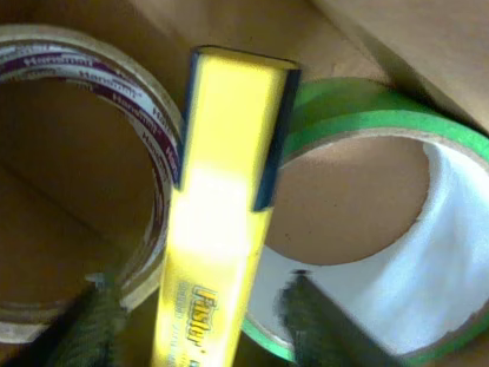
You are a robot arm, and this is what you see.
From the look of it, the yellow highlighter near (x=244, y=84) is 0.072 m from the camera.
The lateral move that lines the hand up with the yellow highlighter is 0.008 m right.
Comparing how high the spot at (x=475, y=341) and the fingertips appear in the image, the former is lower.
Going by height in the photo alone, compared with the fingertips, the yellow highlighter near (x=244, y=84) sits higher.
